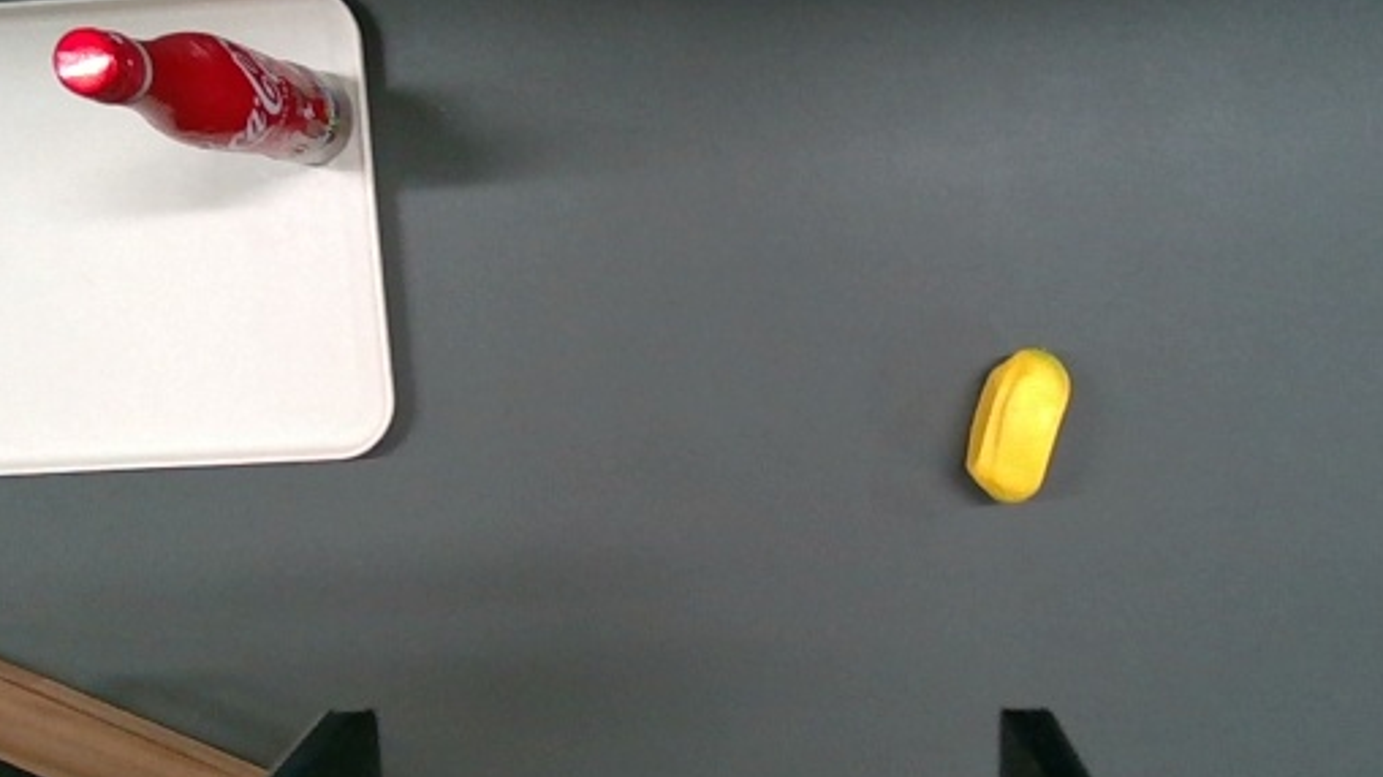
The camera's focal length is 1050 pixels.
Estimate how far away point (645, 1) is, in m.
0.575
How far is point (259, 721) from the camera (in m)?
0.631
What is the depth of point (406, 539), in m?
0.614
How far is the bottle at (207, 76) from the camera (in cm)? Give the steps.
Actual size ≈ 5.0 cm
Edges: (185, 143), (220, 37)
Size in pixels = √((220 − 185)² + (143 − 37)²) = 112 px
Depth = focal length × actual size / size in pixels = 1050 × 5.0 / 112 = 46.9 cm
